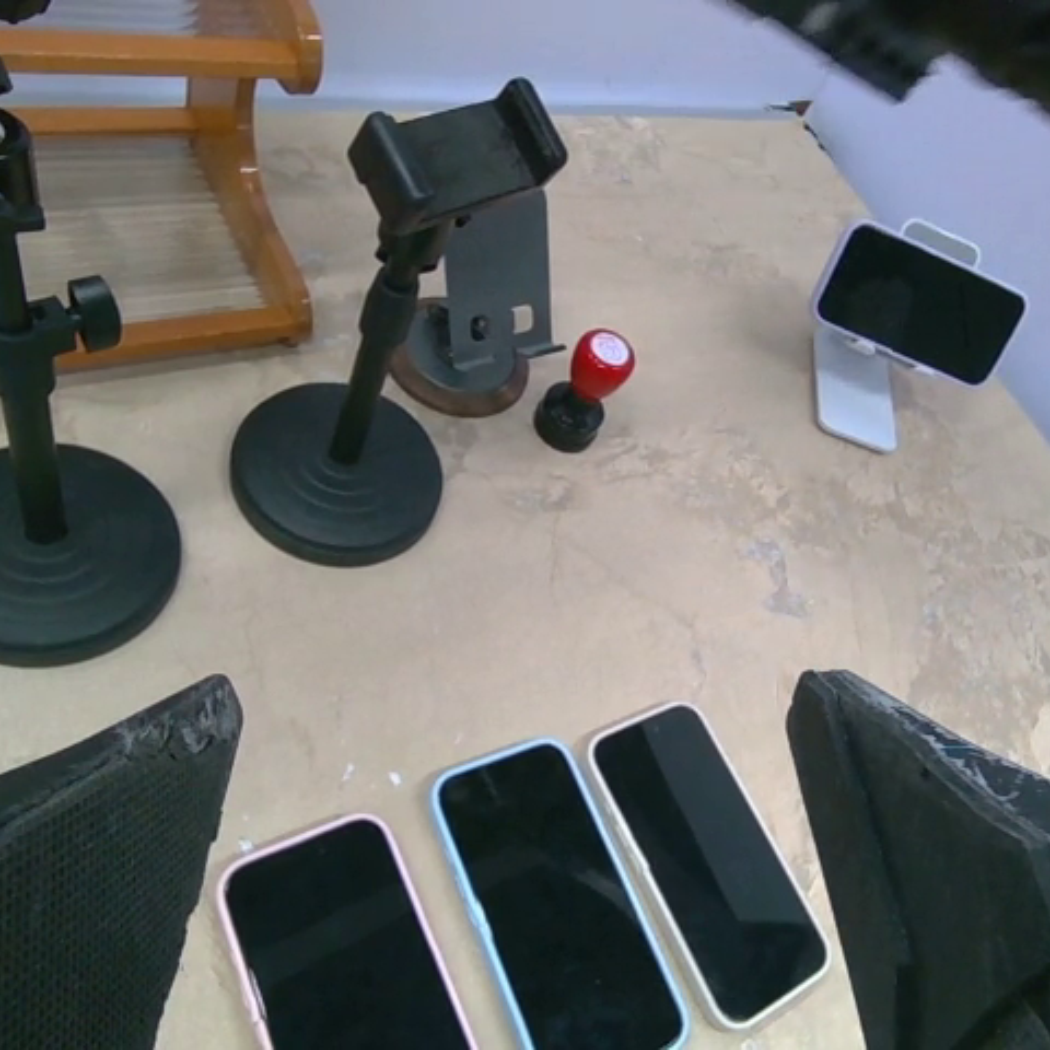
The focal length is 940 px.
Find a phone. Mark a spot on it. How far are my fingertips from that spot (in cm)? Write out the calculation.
Where the fingertips would meet: at (533, 693), depth: about 14.8 cm
Phone: at (552, 902), depth: about 42.2 cm
Ahead = object depth - fingertip depth = 42.2 - 14.8 = 27.4 cm
Right of the fingertips: about -0.6 cm
Down from the fingertips: about 14.1 cm
Total distance = sqrt(ahead^2 + right^2 + down^2) = sqrt(27.4^2 + (-0.6)^2 + 14.1^2) = 30.8 cm
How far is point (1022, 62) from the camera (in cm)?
29.4
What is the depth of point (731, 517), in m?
0.604
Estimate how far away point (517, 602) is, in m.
0.511
